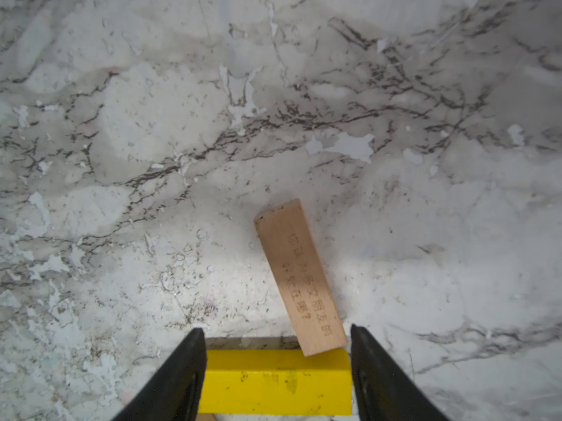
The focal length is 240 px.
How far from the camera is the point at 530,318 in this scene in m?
0.14

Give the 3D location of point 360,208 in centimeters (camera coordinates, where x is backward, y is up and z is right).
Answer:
(-12.5, 0.1, 4.1)

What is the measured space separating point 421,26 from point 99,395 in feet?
0.90

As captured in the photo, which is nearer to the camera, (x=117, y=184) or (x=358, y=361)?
(x=358, y=361)

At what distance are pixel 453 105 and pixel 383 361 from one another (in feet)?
0.36

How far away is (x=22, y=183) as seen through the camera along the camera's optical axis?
0.13 meters

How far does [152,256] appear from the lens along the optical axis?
0.13 meters

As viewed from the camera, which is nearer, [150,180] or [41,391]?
[150,180]

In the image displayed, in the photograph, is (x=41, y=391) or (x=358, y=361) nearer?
(x=358, y=361)

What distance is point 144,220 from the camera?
129 millimetres

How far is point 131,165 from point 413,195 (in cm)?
14.8

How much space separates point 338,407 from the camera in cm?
13.4

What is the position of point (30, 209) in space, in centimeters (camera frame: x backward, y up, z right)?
(-13.0, 0.0, -14.4)

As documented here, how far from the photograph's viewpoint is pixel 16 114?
0.389ft

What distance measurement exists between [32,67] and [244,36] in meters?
0.11

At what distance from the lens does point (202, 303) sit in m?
0.14

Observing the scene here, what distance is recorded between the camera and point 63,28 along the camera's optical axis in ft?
0.36
